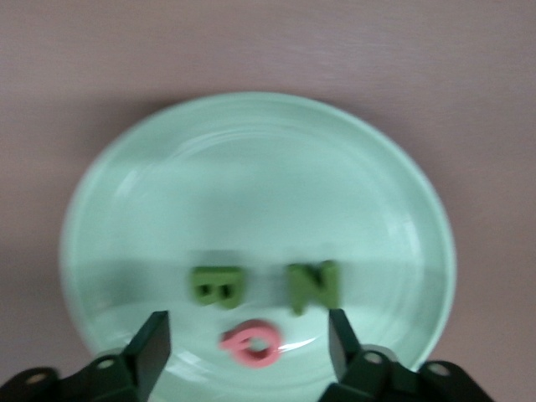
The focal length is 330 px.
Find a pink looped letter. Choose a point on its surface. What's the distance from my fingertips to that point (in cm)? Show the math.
Where the fingertips would meet: at (248, 320), depth ≈ 16.4 cm
Pink looped letter: at (249, 347), depth ≈ 20.1 cm
Forward = object depth − fingertip depth = 20.1 − 16.4 = 3.7 cm
Right of the fingertips ≈ -0.2 cm
Down from the fingertips ≈ 3.0 cm
Distance = √(forward² + right² + down²) = √(3.7² + (-0.2)² + 3.0²) = 4.8 cm
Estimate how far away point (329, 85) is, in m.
0.159
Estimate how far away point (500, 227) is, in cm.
17.7
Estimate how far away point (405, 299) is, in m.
0.179
